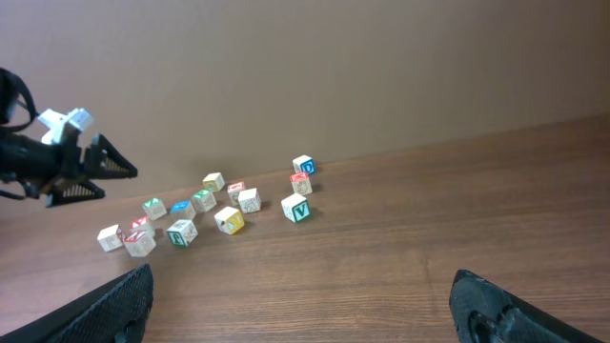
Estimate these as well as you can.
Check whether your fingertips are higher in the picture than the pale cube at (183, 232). No.
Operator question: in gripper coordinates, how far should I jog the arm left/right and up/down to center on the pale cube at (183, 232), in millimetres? Left 182 millimeters, down 210 millimeters.
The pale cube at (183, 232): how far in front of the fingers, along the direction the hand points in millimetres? ~314 millimeters.
